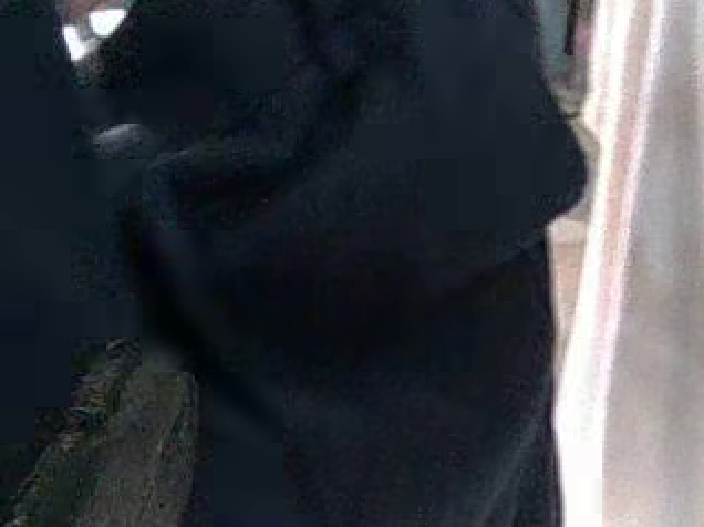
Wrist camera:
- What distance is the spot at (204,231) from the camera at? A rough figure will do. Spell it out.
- Thirteen centimetres
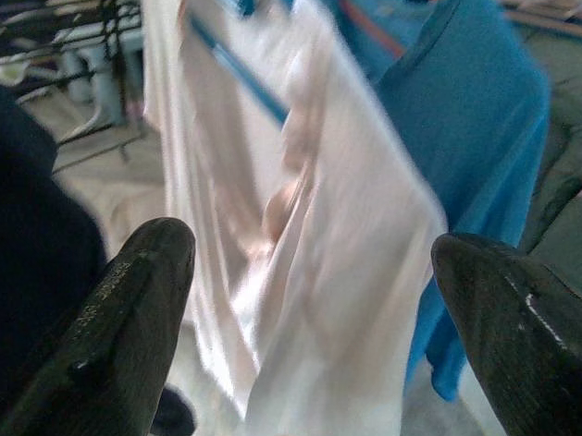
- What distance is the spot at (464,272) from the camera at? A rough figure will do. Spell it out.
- Nine centimetres
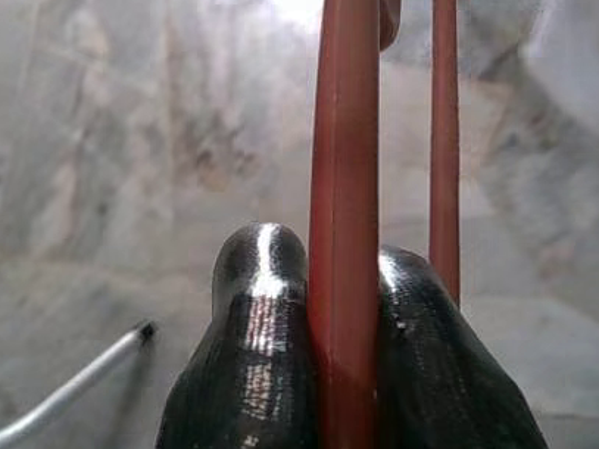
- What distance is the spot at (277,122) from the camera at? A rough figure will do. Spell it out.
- One hundred three centimetres
